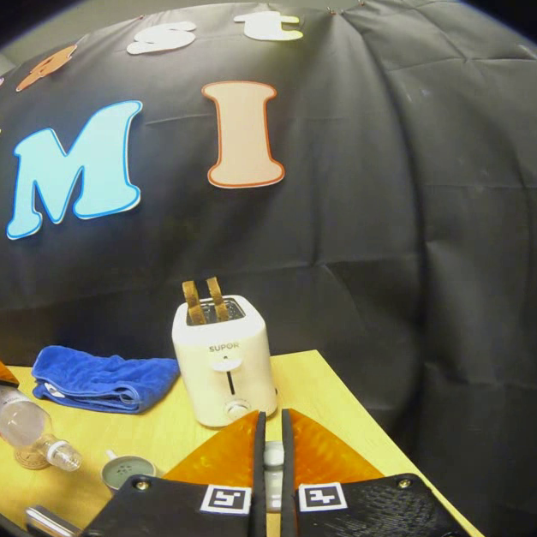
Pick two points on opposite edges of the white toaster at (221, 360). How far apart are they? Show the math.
Real size ≈ 12.1 cm
Edges: (180, 369), (268, 350)
Size in the image = √((268 − 180)² + (369 − 350)²) = 90 px
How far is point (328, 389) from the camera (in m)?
0.445
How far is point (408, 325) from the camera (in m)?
0.523
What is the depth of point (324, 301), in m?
0.606
